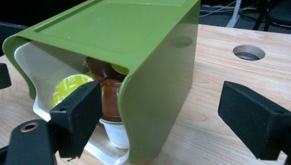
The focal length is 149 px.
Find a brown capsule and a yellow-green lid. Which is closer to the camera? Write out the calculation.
Brown capsule: at (110, 100), depth: about 12.8 cm
Yellow-green lid: at (68, 88), depth: about 17.8 cm
Compare the depths: 12.8 < 17.8
Closer: brown capsule
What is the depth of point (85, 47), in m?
0.100
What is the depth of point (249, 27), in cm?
139.9
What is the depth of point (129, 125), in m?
0.086
